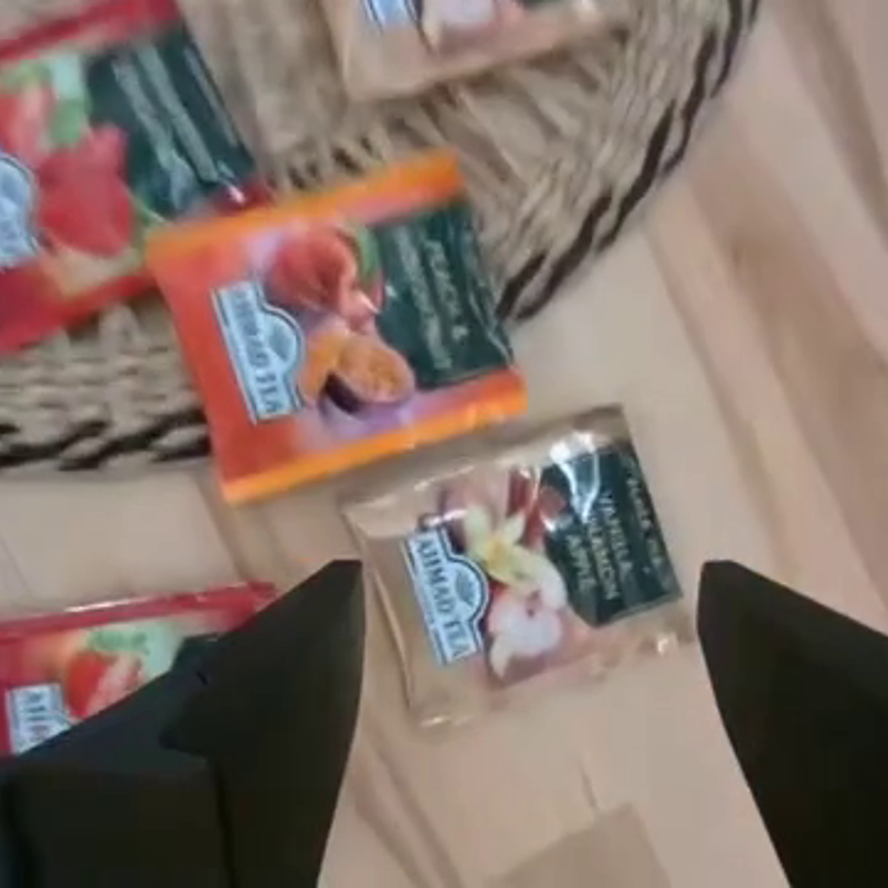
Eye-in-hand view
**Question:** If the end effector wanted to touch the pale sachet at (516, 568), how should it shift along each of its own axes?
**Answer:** Right: 5 mm, down: 44 mm, forward: 84 mm.

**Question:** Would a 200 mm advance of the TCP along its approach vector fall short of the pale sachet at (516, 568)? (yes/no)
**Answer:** No.

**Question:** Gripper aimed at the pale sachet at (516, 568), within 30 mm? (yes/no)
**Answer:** No.

